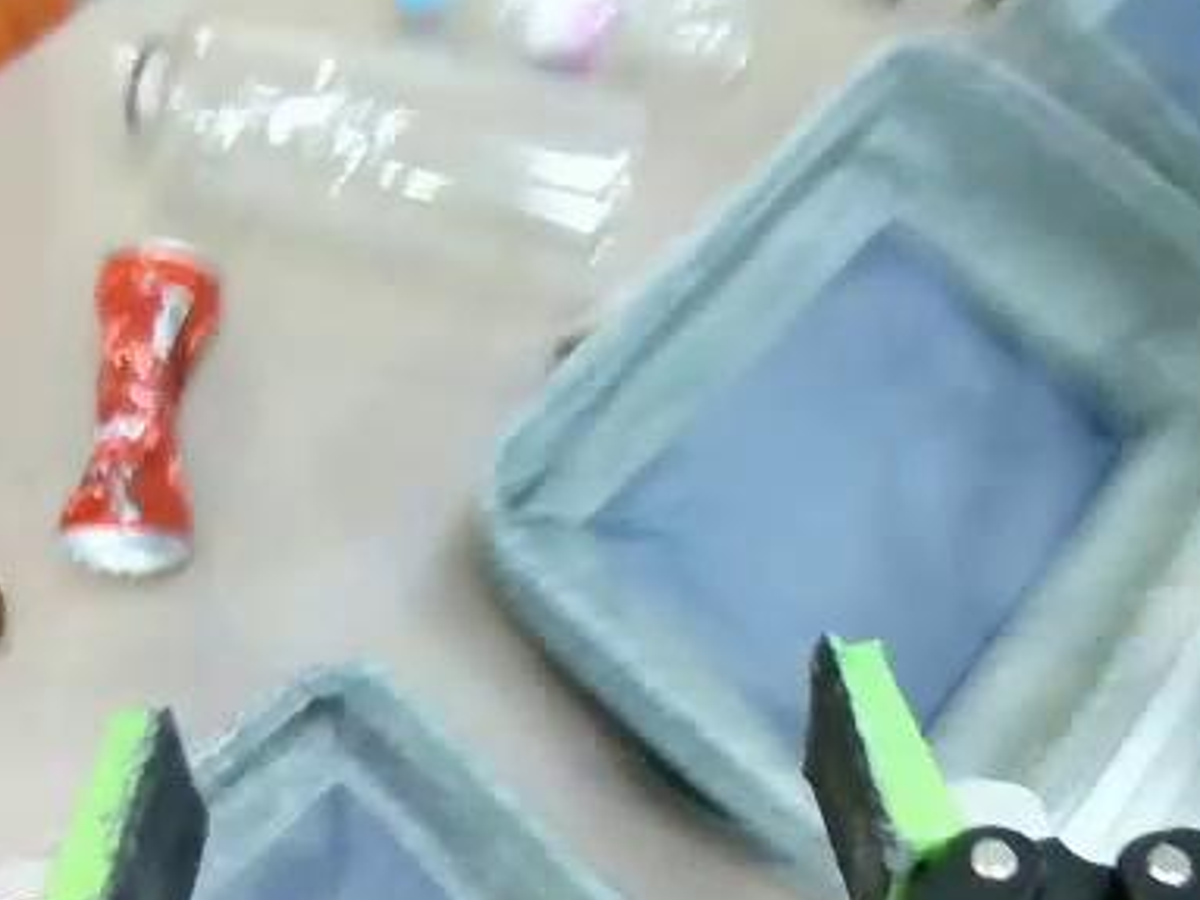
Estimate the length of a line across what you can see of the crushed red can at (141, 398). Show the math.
True size ≈ 13.0 cm
Edge pixels: (119, 575), (161, 245)
Size in the image = √((161 − 119)² + (575 − 245)²) = 333 px
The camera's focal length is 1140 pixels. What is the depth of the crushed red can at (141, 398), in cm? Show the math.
Distance = focal length × true size / size in the image = 1140 × 13.0 / 333 = 44.5 cm
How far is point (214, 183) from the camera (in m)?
0.512
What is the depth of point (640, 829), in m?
0.414
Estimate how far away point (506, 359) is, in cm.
48.3
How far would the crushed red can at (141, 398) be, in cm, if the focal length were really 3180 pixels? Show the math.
Distance = focal length × true size / size in the image = 3180 × 13.0 / 333 = 124.1 cm
